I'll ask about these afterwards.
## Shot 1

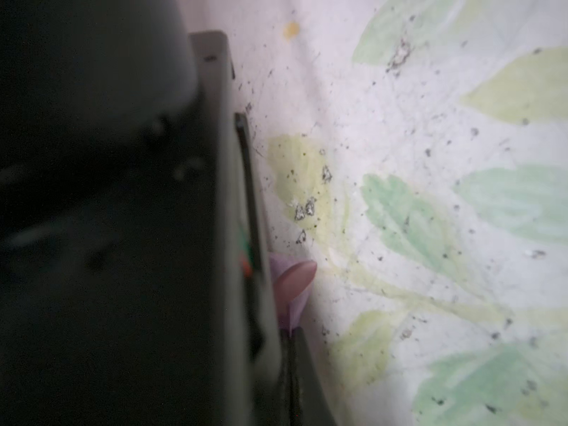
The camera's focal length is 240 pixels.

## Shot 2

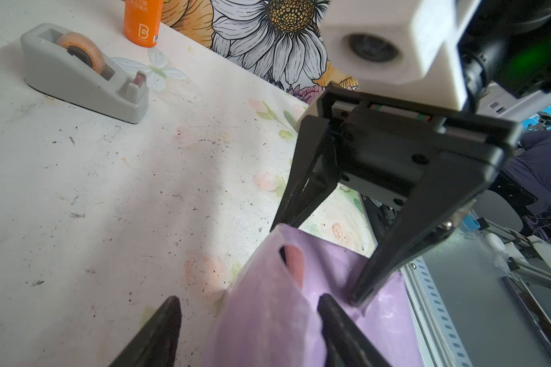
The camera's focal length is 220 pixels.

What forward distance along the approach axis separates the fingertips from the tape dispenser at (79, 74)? The along-axis distance from the fingertips to the tape dispenser at (79, 74) works out to 200 mm.
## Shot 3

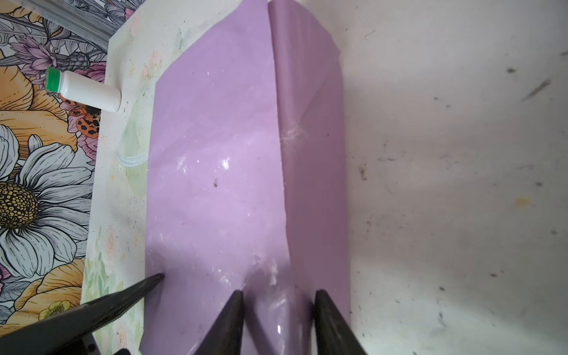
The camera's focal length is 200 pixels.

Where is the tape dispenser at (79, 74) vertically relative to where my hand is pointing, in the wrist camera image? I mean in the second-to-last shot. Aligning the fingers with the tape dispenser at (79, 74), as seen in the wrist camera, takes a vertical move of 78 mm up.
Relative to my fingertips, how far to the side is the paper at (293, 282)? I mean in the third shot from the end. To line the gripper up with the paper at (293, 282), it needs to move 2 mm to the right.
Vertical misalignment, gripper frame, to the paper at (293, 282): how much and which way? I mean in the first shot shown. The gripper-frame vertical offset from the gripper line to the paper at (293, 282) comes out to 10 mm up.
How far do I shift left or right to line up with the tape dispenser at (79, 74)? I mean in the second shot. Relative to the jaws, the side-to-side position of the tape dispenser at (79, 74) is 178 mm to the left.
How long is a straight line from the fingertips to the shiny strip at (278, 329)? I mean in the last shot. Distance from the claw tips to the shiny strip at (278, 329) is estimated at 14 mm.
